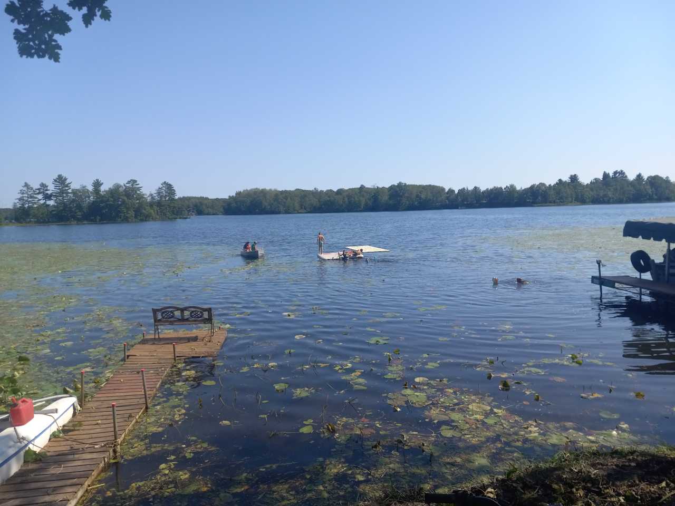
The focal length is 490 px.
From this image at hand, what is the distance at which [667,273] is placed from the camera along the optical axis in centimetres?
2080

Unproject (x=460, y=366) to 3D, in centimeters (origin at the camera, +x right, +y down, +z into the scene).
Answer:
(313, 288, 1245)

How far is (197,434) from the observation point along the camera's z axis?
898 centimetres

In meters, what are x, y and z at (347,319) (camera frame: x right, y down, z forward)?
(0.38, 2.44, 18.08)

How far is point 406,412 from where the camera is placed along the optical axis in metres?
9.70

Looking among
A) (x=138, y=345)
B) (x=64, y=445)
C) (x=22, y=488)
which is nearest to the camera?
(x=22, y=488)

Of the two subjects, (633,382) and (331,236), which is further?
(331,236)

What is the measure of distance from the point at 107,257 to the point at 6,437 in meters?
40.7

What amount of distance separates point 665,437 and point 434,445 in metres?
4.01

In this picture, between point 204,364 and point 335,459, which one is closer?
point 335,459

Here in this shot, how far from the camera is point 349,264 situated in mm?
34750

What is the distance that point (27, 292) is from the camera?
85.9 ft

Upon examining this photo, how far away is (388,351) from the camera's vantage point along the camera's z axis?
1377cm

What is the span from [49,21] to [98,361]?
991 centimetres

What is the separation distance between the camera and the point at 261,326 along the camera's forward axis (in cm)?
1717

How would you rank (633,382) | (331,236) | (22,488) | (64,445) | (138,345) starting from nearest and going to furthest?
1. (22,488)
2. (64,445)
3. (633,382)
4. (138,345)
5. (331,236)

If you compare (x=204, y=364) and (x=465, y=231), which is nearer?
(x=204, y=364)

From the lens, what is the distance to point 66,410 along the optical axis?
903 cm

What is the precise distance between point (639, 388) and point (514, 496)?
270 inches

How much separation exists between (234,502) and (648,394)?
8.92 metres

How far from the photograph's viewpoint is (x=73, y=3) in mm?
6129

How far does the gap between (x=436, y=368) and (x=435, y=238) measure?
49.3 meters

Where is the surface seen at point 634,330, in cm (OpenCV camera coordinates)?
(995, 259, 1641)
